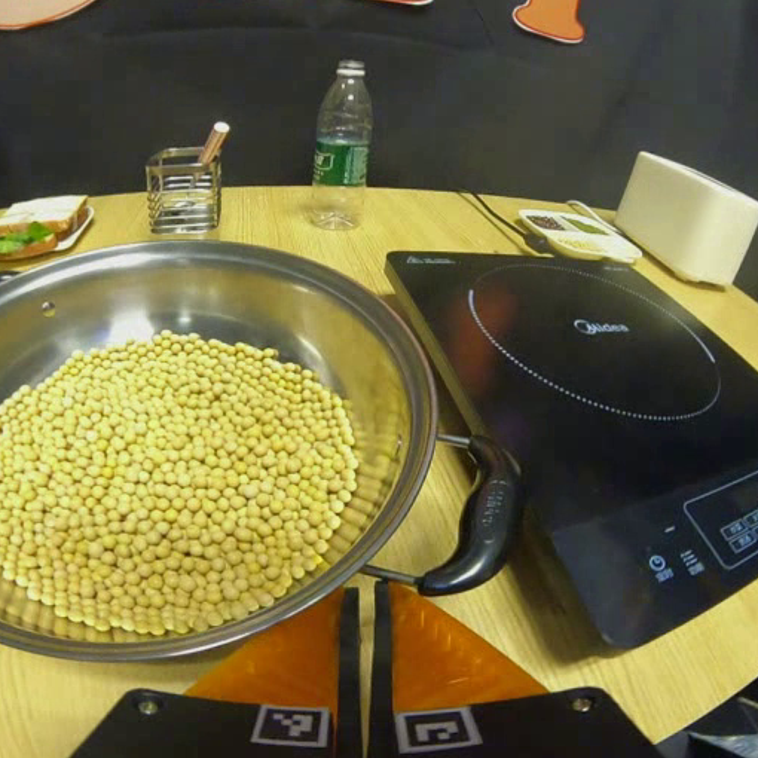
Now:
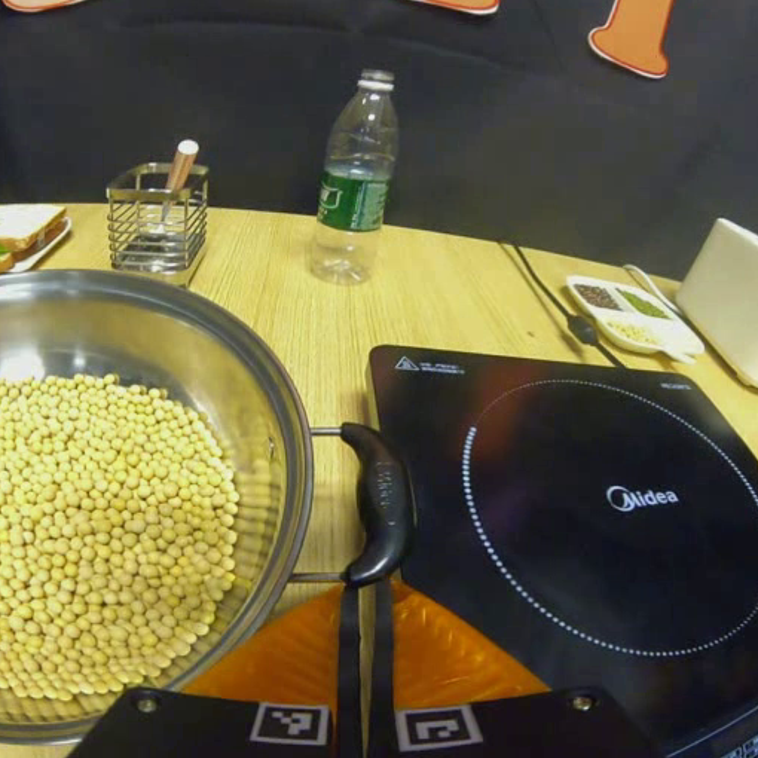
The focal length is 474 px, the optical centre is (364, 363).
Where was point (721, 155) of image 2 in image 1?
[643, 100]
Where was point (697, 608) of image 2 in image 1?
[663, 388]
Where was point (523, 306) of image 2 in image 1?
[487, 234]
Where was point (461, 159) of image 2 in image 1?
[415, 127]
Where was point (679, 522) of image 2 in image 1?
[633, 341]
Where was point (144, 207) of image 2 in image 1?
[179, 180]
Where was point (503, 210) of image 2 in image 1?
[457, 165]
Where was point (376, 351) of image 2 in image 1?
[390, 255]
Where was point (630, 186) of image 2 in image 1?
[564, 135]
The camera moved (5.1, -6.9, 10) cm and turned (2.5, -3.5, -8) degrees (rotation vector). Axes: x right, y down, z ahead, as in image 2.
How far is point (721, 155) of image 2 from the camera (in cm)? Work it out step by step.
Match in image 1: (643, 100)
Lens distortion: too large to triangulate
Estimated depth ≈ 60.1 cm
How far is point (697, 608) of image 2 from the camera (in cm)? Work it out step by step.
Match in image 1: (663, 388)
Lens distortion: too large to triangulate
Estimated depth ≈ 14.5 cm
